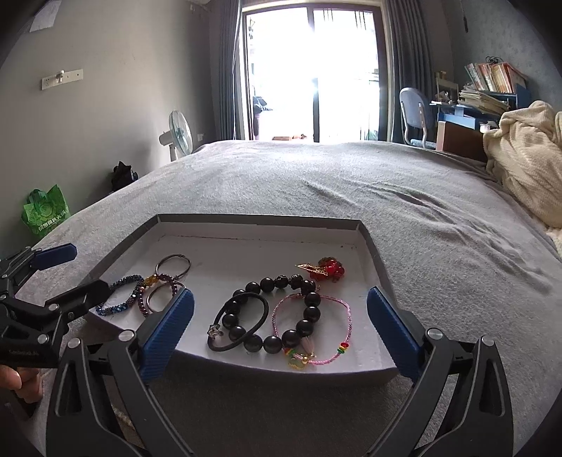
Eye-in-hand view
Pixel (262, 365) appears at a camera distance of 0.139 metres.
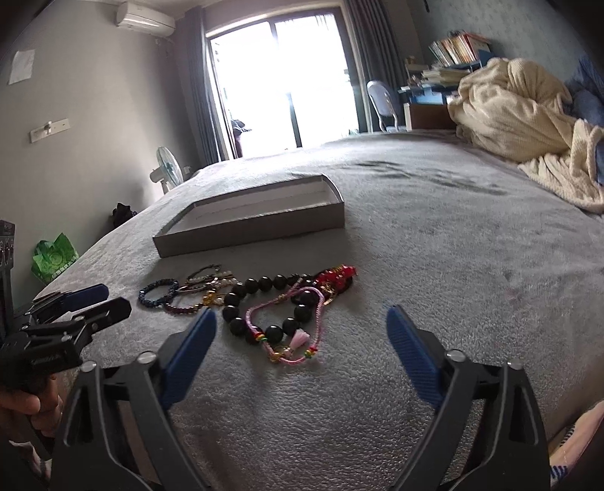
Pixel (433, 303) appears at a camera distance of 0.165 metres.
